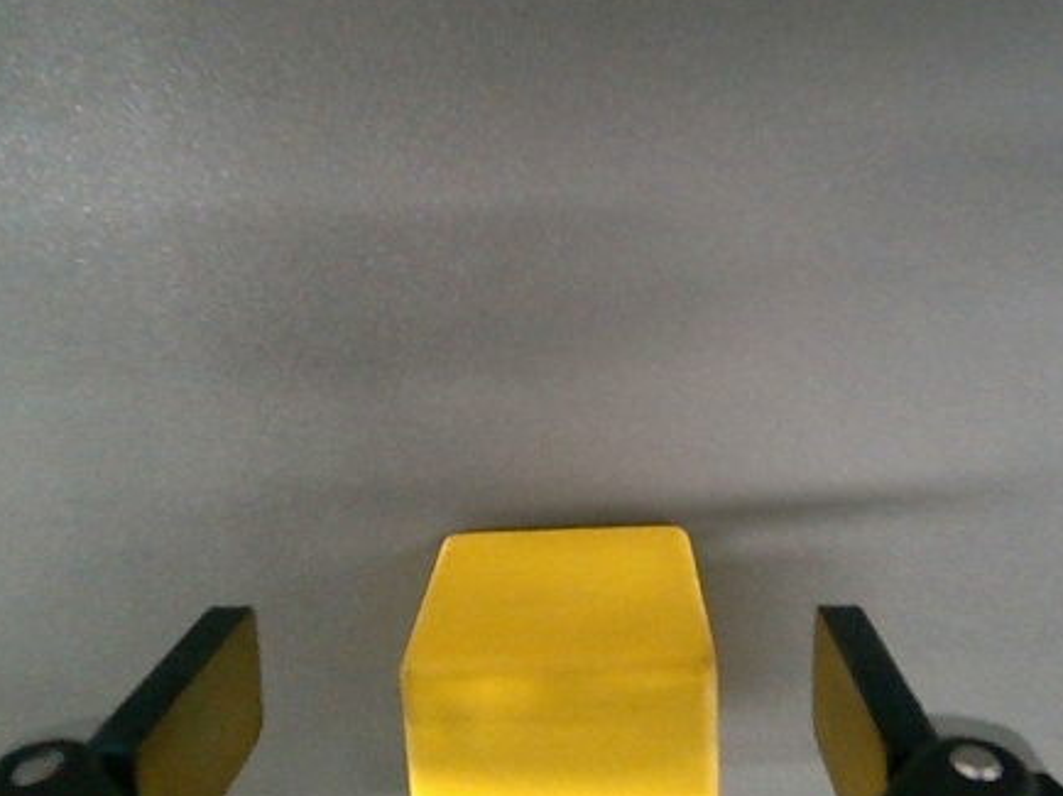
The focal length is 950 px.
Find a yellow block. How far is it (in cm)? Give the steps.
Location: (559, 662)
Edge pixels: (405, 712), (716, 706)
Span in the image = √((716 − 405)² + (712 − 706)²) = 311 px
Actual span ≈ 4.8 cm
Depth = focal length × actual span ÷ span in the image = 950 × 4.8 ÷ 311 = 14.7 cm
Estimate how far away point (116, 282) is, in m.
0.185
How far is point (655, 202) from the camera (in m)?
0.182
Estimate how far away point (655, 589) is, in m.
0.166
